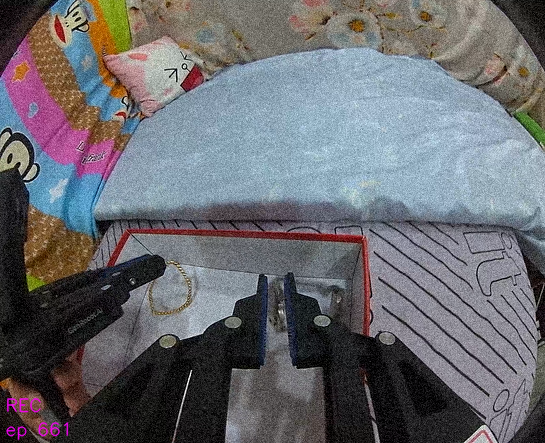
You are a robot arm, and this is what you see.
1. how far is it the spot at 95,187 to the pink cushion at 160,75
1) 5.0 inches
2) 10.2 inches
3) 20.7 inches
3
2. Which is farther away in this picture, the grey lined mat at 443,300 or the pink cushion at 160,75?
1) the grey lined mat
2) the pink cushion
2
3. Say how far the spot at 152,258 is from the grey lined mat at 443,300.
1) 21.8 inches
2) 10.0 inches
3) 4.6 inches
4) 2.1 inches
2
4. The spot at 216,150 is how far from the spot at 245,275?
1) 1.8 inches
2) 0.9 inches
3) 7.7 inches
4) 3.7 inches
3
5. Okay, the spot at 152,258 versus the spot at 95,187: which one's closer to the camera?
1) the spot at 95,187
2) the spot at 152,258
2
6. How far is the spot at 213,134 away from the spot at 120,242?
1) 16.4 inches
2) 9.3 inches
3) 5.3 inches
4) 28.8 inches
2
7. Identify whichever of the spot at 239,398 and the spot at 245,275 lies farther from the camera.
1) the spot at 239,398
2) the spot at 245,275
2
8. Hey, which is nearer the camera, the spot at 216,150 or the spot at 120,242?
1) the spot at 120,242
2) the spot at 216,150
1
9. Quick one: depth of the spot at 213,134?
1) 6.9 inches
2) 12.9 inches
2
